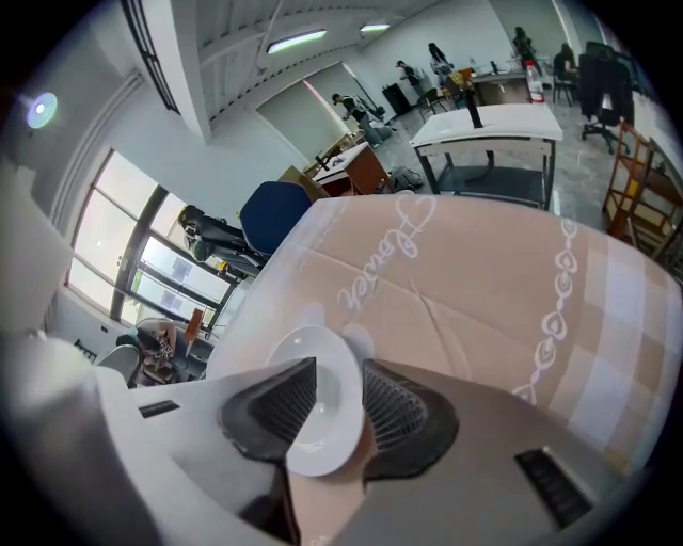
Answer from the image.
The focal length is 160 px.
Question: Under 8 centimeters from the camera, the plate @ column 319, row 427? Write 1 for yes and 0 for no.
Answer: 0

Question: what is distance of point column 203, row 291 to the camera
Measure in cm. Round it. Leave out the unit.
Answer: 296

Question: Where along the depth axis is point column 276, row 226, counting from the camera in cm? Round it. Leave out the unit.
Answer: 87

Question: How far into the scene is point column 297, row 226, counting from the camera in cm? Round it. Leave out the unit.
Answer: 40

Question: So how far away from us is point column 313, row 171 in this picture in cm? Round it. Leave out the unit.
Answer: 293

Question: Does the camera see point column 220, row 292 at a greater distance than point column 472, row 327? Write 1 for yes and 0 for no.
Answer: 1

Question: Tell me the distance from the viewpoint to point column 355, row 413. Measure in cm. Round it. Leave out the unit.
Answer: 10

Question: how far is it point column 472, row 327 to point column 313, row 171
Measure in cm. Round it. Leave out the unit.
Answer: 366

